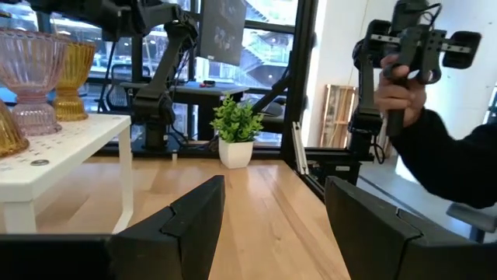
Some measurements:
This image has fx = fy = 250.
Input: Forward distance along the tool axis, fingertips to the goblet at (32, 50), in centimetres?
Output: 13.3
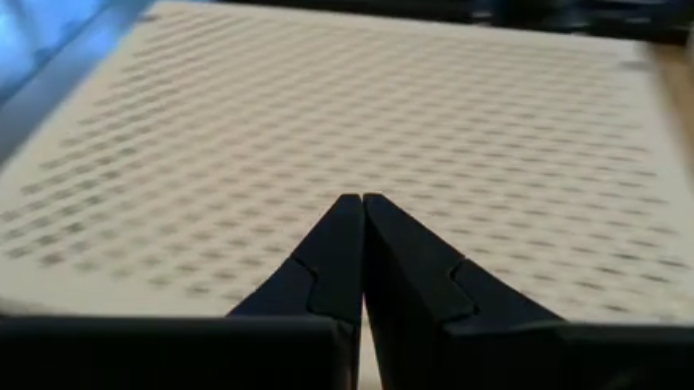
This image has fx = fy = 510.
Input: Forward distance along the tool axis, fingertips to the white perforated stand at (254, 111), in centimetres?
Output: 16.4
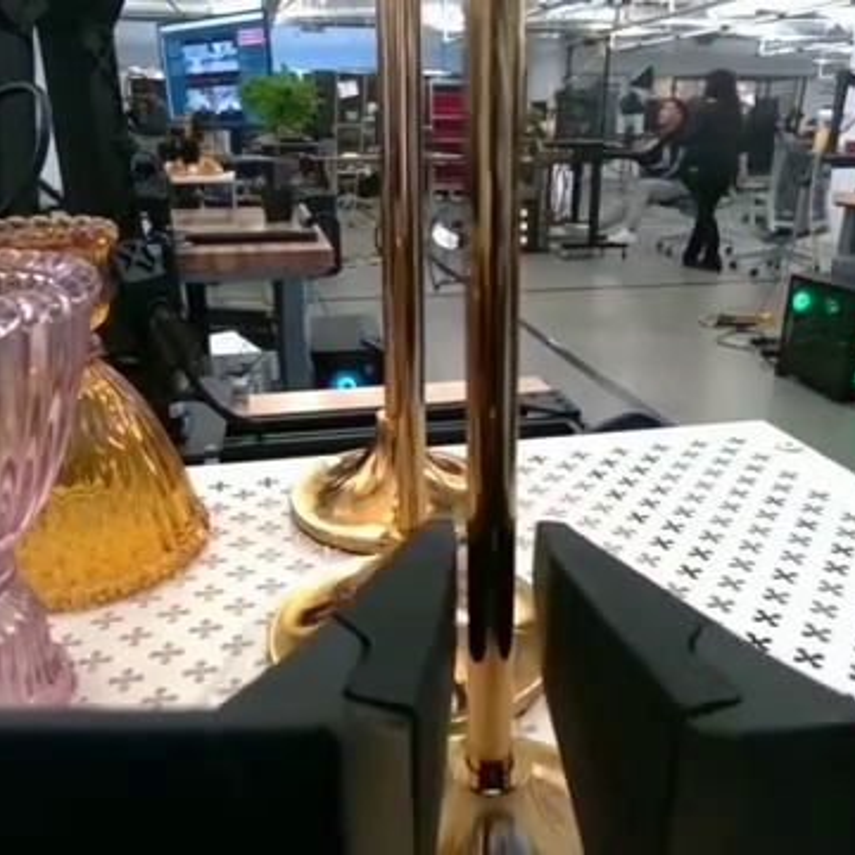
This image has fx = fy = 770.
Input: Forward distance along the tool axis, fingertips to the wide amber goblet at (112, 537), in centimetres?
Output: 8.0
